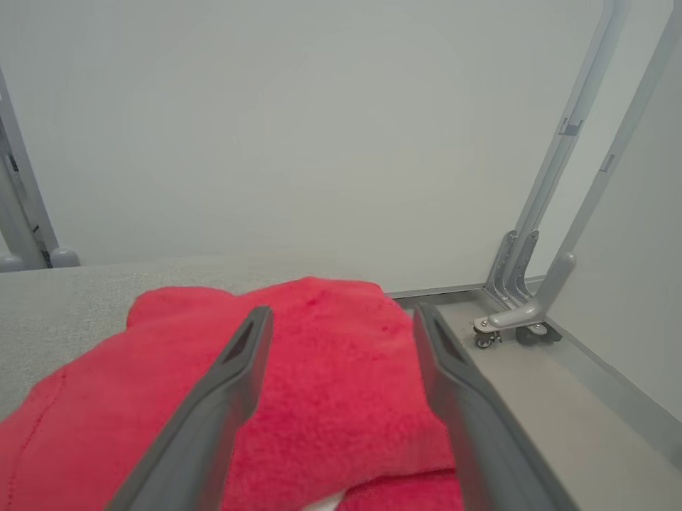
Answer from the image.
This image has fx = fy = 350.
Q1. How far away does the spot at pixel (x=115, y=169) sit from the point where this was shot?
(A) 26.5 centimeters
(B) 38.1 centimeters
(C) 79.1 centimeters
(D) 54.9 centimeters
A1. D

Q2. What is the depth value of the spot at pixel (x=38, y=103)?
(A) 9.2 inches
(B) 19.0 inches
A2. B

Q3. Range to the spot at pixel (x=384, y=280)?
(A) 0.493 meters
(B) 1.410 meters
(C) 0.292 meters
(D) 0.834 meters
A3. D

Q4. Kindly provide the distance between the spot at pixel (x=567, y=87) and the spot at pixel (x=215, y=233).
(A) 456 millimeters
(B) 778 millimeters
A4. B

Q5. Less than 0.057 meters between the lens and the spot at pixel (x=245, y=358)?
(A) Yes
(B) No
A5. B

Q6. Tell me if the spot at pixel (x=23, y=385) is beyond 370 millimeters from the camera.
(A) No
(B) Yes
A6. A

